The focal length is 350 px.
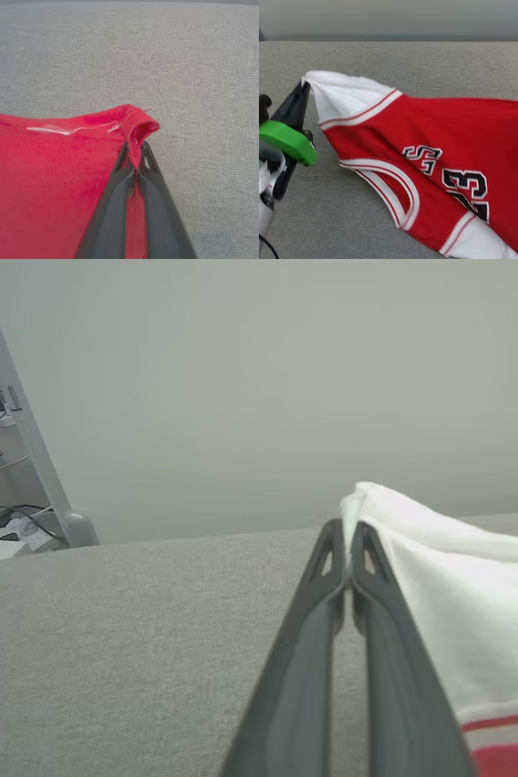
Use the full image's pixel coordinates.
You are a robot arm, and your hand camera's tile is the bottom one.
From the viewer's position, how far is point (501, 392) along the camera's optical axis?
49.4cm

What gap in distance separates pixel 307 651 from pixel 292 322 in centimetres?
48.5

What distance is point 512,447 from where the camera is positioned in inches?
21.73

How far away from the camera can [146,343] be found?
48.5 centimetres

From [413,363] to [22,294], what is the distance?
50.8cm

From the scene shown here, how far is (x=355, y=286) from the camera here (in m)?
0.424

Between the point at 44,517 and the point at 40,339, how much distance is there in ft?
2.143

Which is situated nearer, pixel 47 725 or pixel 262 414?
pixel 47 725

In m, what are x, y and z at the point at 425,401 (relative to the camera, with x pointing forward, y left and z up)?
(0.510, -0.259, 0.185)

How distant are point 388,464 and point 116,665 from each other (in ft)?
1.595

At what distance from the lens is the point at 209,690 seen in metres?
0.253

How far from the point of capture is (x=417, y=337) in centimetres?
45.5

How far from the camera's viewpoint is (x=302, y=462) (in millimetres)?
584

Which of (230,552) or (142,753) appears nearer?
(142,753)

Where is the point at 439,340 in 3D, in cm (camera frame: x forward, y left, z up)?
(45.5, -25.7, 25.8)

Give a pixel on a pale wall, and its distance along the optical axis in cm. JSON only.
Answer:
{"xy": [335, 367], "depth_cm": 48.7}

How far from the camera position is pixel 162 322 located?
0.467 meters

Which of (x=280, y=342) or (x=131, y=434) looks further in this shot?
(x=131, y=434)
